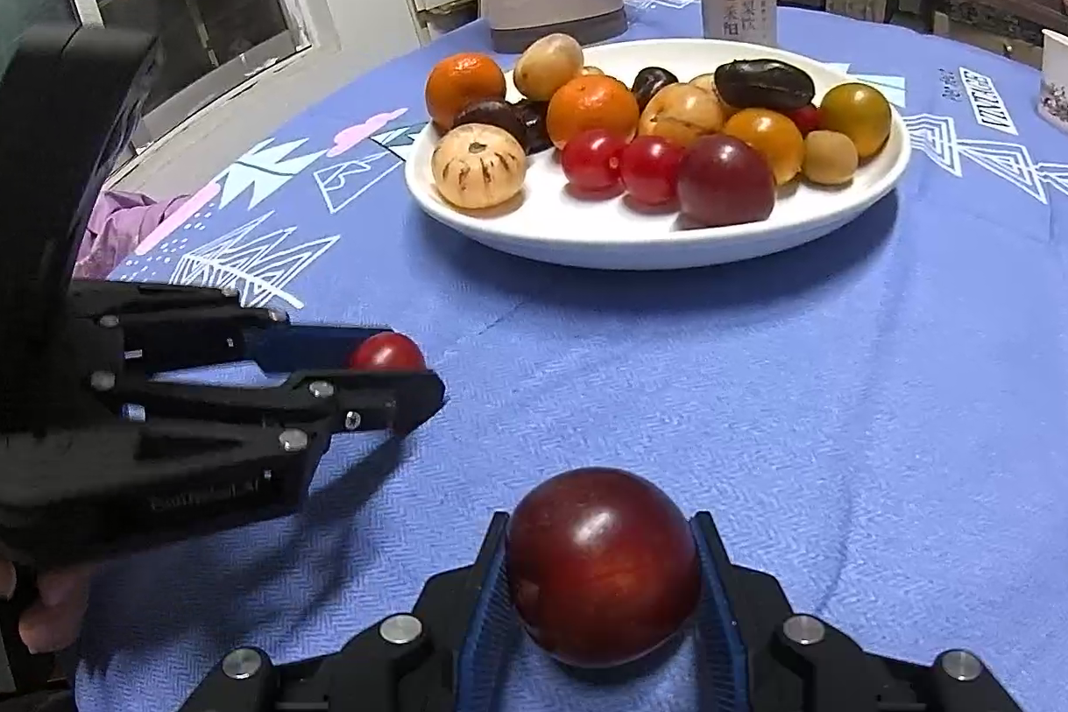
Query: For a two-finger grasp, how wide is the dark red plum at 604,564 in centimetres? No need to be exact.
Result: 4 cm or so.
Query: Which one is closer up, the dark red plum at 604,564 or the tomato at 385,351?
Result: That's the dark red plum.
